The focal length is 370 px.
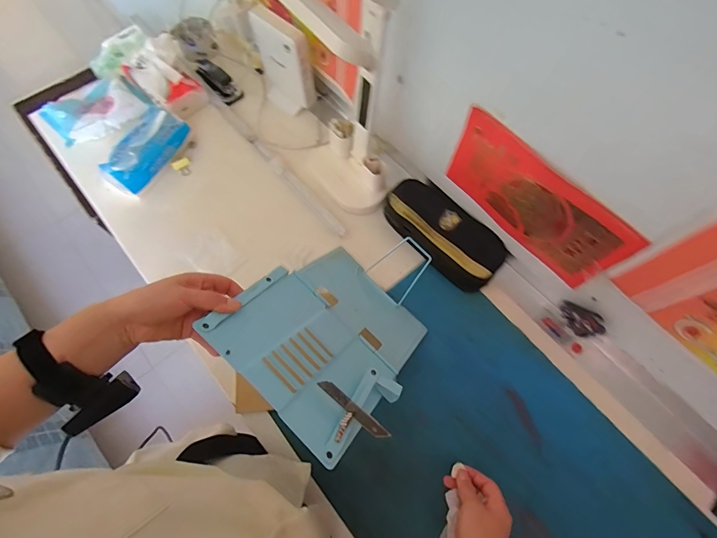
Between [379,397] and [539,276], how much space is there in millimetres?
365

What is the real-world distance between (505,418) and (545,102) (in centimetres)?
52.0

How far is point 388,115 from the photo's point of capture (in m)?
0.617

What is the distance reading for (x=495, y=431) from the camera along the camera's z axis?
57.3cm

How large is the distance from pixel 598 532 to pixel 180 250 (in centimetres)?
74.7

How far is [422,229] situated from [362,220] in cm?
11.2

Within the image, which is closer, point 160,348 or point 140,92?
point 140,92

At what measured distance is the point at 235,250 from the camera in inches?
25.18

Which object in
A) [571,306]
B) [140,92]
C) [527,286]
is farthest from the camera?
[140,92]

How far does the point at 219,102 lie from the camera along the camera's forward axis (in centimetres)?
74.6

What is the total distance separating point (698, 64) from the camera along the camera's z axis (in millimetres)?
509

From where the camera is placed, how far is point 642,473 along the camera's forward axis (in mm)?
511

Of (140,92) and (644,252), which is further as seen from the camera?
(140,92)

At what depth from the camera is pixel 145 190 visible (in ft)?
2.221

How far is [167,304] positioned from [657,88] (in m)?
0.723

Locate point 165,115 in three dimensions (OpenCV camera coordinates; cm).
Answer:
(-34.8, -27.7, 66.5)

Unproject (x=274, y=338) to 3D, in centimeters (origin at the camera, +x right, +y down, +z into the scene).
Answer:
(-9.7, 8.1, 42.7)

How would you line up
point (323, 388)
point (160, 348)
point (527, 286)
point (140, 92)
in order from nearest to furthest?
point (323, 388), point (527, 286), point (140, 92), point (160, 348)

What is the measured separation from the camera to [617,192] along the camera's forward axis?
0.604 meters

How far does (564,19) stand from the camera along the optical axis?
55.3cm

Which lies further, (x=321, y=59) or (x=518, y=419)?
(x=321, y=59)

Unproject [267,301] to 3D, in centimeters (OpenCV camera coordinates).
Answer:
(-11.4, 4.0, 46.1)

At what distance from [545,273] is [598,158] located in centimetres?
20.9
